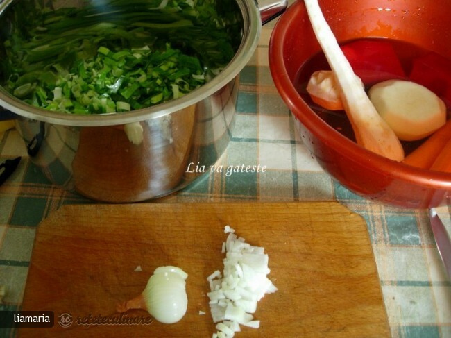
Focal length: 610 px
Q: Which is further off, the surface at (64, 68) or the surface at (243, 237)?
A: Farther: the surface at (64, 68)
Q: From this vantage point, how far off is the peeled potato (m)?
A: About 0.550m.
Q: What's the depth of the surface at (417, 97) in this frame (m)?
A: The camera is 0.559m from the surface at (417, 97).
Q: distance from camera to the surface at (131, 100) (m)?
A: Close to 0.563m.
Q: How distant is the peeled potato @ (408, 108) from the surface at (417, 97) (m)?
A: Just about 0.018m.
